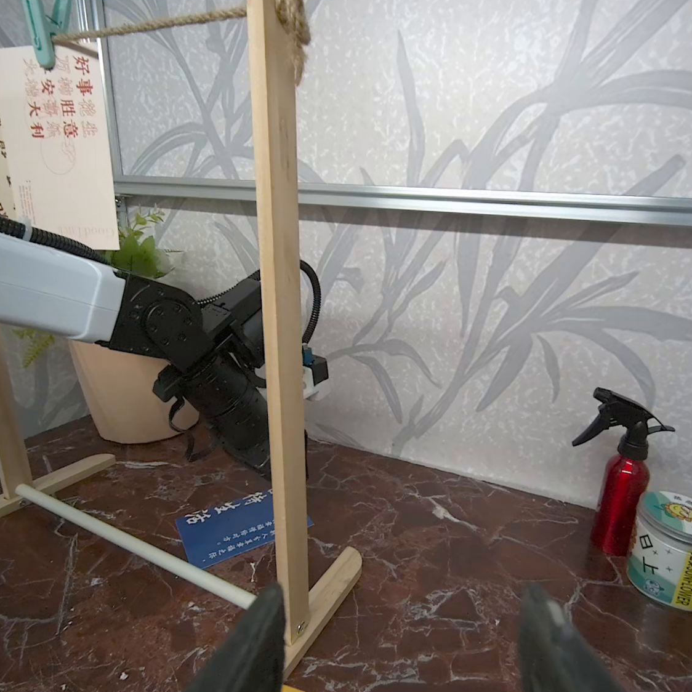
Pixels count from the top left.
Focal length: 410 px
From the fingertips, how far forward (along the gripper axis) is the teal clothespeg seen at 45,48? 30.9 cm
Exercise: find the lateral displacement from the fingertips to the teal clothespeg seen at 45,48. Left by 26.7 cm
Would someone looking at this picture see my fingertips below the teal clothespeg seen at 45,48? Yes
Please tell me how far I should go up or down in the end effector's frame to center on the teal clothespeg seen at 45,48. Up by 14.6 cm
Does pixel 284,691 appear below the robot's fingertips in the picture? Yes
